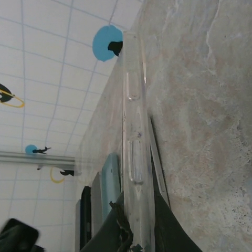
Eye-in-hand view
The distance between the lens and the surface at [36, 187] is 78.5 cm.
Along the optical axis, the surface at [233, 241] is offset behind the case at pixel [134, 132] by 3.3 cm.
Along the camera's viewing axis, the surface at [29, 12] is 37.8 cm out.
